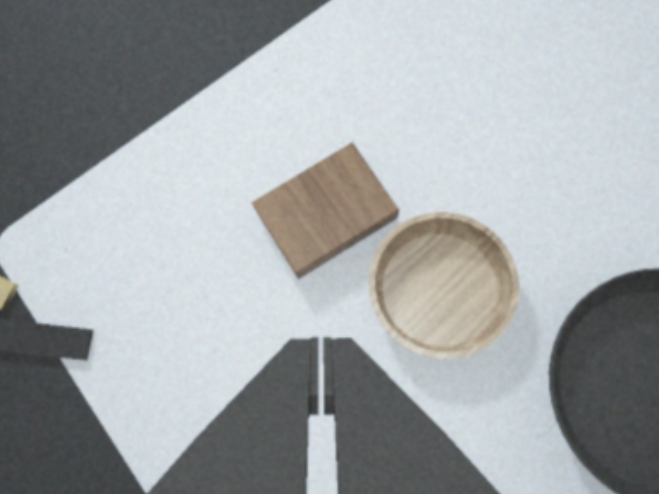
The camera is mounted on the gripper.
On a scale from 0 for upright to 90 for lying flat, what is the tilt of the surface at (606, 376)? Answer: 90 degrees.
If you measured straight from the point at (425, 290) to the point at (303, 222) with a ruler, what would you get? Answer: 8 cm.
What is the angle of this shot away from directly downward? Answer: 15 degrees.
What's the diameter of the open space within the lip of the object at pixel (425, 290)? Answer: 7 cm.
